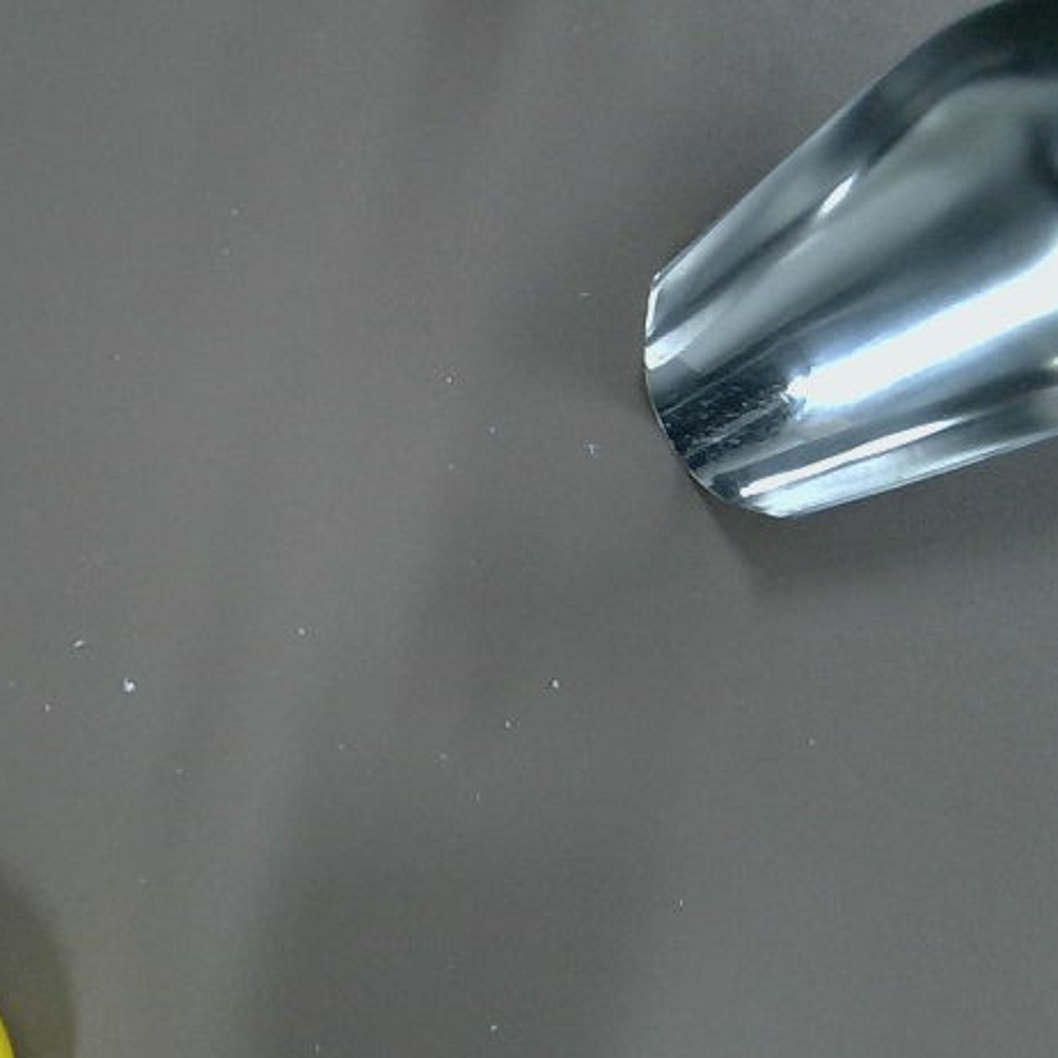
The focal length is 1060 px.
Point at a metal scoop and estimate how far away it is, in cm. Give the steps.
Position in the image: (958, 282)
Edges: (884, 77), (1008, 451)
Size in pixels = sqrt((1008 - 884)^2 + (451 - 77)^2) = 394 px
True size: about 9.2 cm
Depth = focal length * true size / size in pixels = 1060 * 9.2 / 394 = 24.8 cm
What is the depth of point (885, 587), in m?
0.263
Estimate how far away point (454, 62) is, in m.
0.302
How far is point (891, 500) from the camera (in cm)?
26.5
